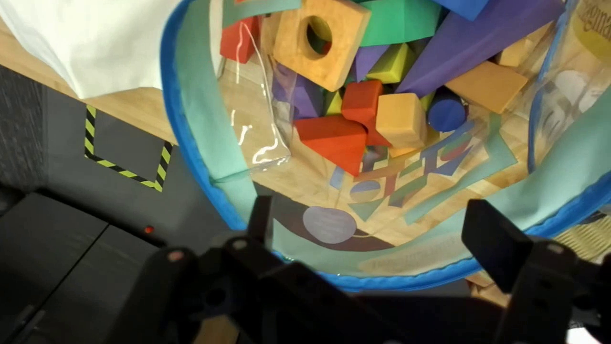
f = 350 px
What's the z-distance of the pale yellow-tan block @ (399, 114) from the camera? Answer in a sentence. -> The depth at the pale yellow-tan block @ (399, 114) is 348 millimeters.
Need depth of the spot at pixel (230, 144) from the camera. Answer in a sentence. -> The camera sees the spot at pixel (230, 144) at a depth of 292 millimeters.
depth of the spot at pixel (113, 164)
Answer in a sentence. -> The spot at pixel (113, 164) appears at a camera distance of 2082 millimeters.
